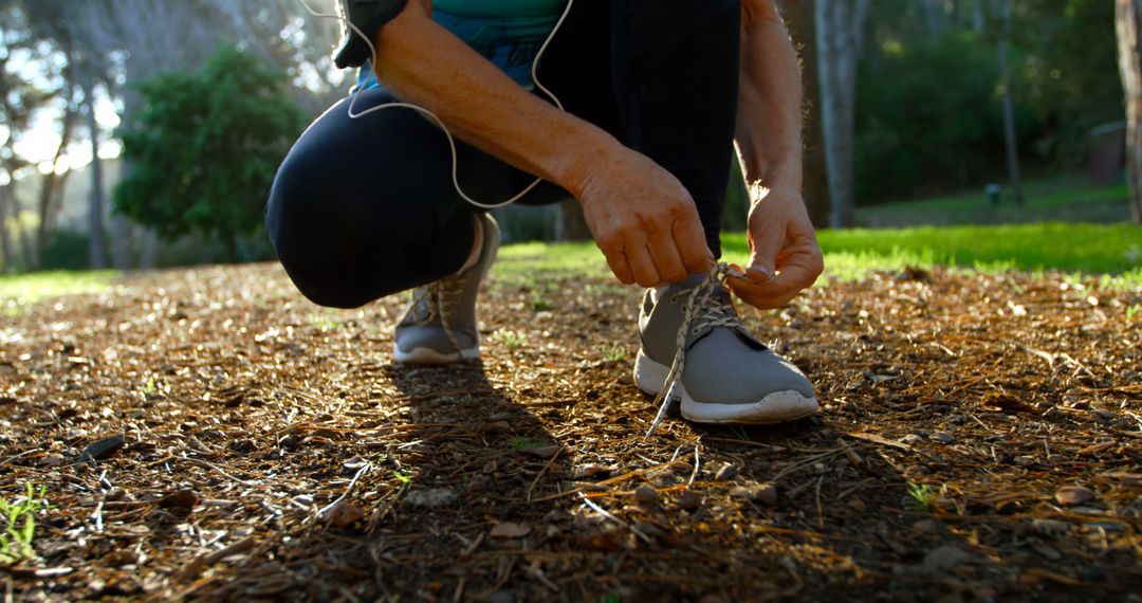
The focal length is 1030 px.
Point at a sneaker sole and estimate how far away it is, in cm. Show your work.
Position in the image: (725, 412)
Edges: (633, 377), (812, 414)
Span in the image = √((812 − 633)² + (414 − 377)²) = 183 px
Real span ≈ 16.1 cm
Distance from the camera = focal length × real span ÷ span in the image = 1030 × 16.1 ÷ 183 = 90.6 cm
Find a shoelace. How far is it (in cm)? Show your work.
Position in the image: (696, 324)
Edges: (643, 438), (728, 263)
Span in the image = √((728 − 643)² + (438 − 263)²) = 195 px
Real span ≈ 17.8 cm
Distance from the camera = focal length × real span ÷ span in the image = 1030 × 17.8 ÷ 195 = 94.0 cm
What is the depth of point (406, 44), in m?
0.889
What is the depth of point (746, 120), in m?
1.011
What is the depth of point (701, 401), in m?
0.930
